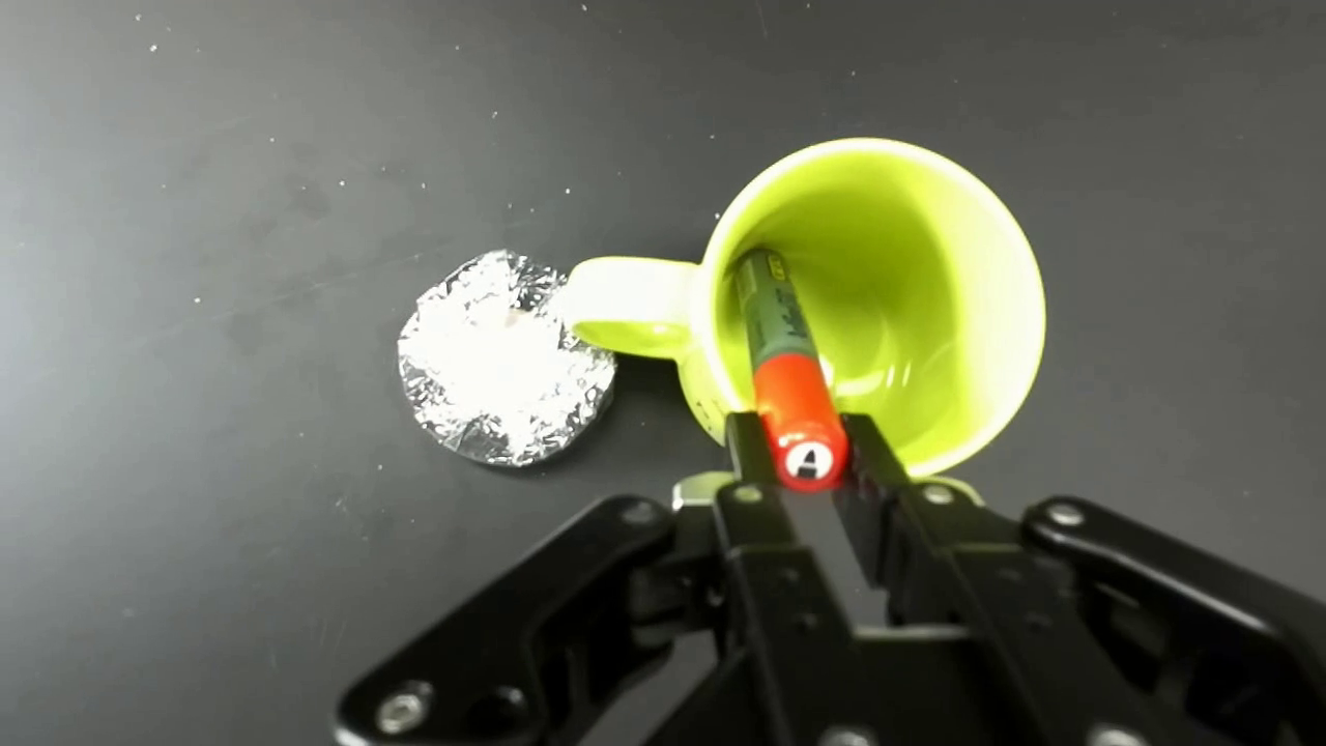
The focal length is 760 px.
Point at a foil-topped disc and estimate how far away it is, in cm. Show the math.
Pixel: (497, 356)
Endpoints: (447, 275), (554, 455)
Span in the image = √((554 − 447)² + (455 − 275)²) = 209 px
Real span ≈ 7.1 cm
Distance from the camera = focal length × real span ÷ span in the image = 760 × 7.1 ÷ 209 = 25.8 cm
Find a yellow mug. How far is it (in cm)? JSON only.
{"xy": [912, 280], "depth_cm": 22.9}
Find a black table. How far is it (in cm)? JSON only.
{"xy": [207, 569], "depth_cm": 26.3}
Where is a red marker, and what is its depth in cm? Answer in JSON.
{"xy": [790, 377], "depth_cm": 16.8}
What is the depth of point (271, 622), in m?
0.263
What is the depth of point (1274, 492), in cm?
29.0
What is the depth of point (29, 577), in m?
0.259
